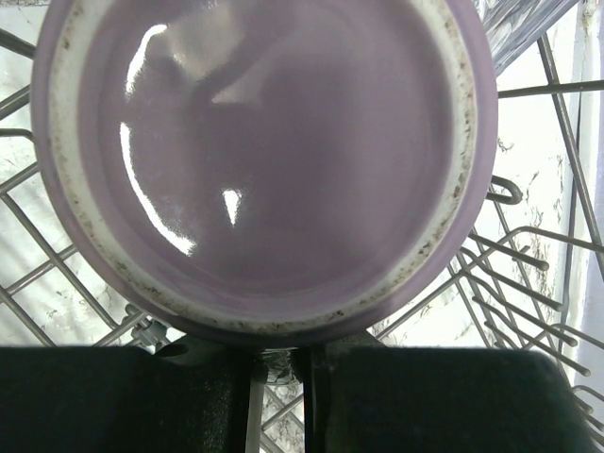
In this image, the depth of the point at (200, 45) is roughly 7.7 cm.
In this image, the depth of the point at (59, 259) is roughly 21.6 cm.
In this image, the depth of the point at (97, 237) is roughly 7.5 cm.
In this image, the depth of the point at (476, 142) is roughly 7.6 cm.
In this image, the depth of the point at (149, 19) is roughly 7.5 cm.
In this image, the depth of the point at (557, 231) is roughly 35.2 cm.
